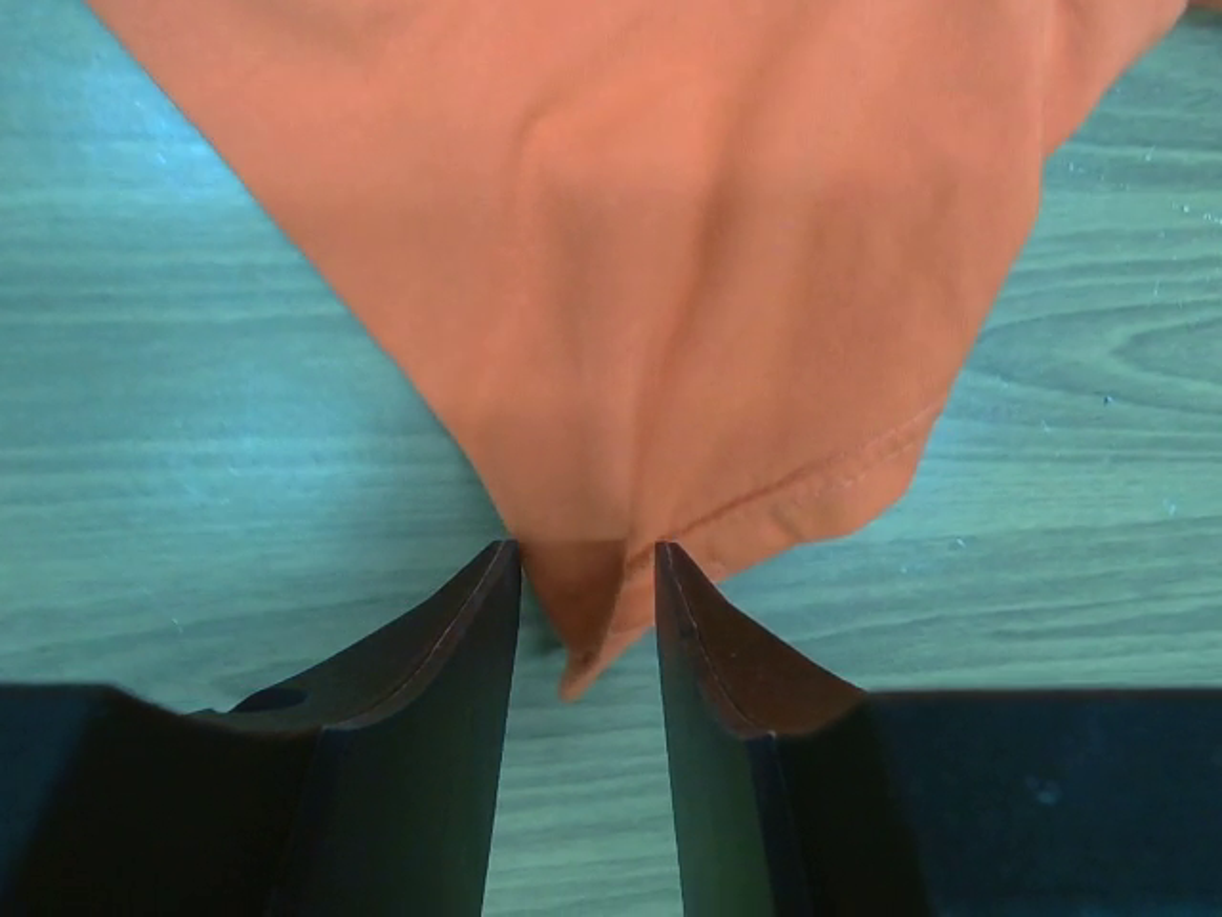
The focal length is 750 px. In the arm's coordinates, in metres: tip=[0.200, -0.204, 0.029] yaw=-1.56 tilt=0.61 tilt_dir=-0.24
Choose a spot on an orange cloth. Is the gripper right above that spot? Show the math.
Orange cloth: at (680, 253)
Where the gripper would land: (576, 537)
Error right in the image ≈ 0.023 m
Error up in the image ≈ 0.059 m
Image right, in the arm's axes = (cos(yaw), sin(yaw)) = (cos(-1.56), sin(-1.56)) = (0.011, -1.000)
Image up, in the arm's axes = (-sin(yaw), cos(yaw)) = (1.000, 0.011)
Move = error right × image right + error up × image up = 0.023 × (0.011, -1.000) + 0.059 × (1.000, 0.011) = (0.059, -0.022) m
Target = tip + move = (0.200, -0.204) + (0.059, -0.022) = (0.259, -0.226) m
Distance to move = √(0.059² + (-0.022)²) = 0.063 m
Lined up (within 0.02 m)? 0.063 ≥ 0.02, so no
